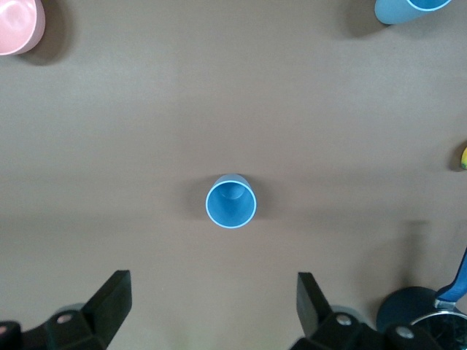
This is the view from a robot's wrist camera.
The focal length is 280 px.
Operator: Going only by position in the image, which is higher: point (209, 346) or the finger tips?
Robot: The finger tips.
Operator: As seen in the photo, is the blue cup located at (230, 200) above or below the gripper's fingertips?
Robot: Above.
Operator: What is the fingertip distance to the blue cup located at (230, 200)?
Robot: Roughly 374 mm.
